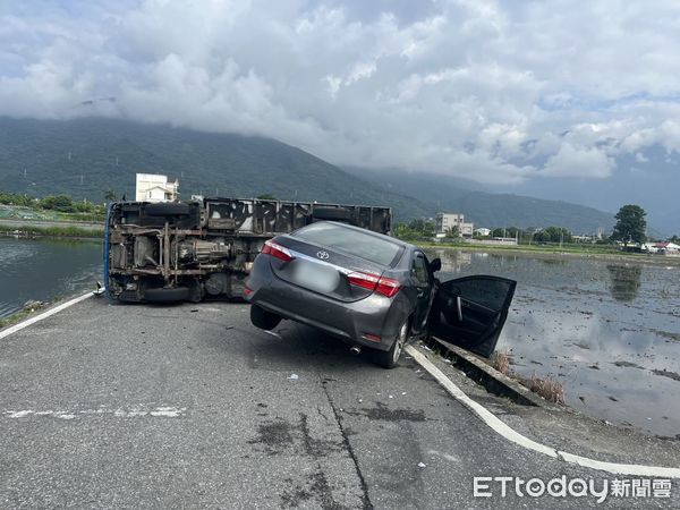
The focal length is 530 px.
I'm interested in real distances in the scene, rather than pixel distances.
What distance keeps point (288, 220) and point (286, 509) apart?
8.22 meters

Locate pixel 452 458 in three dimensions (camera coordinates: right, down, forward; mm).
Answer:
(780, 1408, 3660)

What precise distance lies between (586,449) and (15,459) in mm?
3953

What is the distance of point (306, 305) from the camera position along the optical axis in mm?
5449

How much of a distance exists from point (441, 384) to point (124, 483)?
11.2ft

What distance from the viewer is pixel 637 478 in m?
3.56

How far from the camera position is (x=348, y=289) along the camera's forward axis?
5.37 metres

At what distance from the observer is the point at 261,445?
3.64 m

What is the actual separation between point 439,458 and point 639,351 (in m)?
9.44

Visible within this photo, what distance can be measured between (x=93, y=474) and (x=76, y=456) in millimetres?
298

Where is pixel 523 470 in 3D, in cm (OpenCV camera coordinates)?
(122, 144, 353)

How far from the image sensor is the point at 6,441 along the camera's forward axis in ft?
11.5

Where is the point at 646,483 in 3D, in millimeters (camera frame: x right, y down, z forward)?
(2030, 1512, 3502)

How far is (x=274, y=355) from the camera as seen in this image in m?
6.25

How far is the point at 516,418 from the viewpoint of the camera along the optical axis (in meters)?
4.62

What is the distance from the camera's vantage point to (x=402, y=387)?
5.40m

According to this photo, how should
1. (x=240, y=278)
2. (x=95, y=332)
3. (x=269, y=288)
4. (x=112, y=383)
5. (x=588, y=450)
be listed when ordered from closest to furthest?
(x=588, y=450), (x=112, y=383), (x=269, y=288), (x=95, y=332), (x=240, y=278)

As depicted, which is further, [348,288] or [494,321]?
[494,321]

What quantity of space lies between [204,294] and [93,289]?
3.18 metres

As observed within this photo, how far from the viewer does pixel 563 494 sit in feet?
10.8

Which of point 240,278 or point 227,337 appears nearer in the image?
point 227,337

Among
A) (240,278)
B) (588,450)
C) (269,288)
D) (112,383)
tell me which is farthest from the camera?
(240,278)

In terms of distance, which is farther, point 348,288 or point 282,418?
point 348,288
